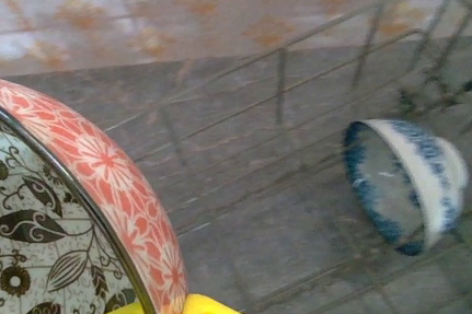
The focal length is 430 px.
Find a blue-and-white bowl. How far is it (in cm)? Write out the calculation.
Location: (407, 174)
Edges: (377, 120), (442, 234)
Size in the image = √((442 - 377)² + (234 - 120)²) = 131 px
True size ≈ 9.4 cm
Depth = focal length × true size / size in the image = 430 × 9.4 / 131 = 30.9 cm
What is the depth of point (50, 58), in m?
0.571
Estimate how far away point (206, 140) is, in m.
0.506
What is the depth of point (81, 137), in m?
0.081
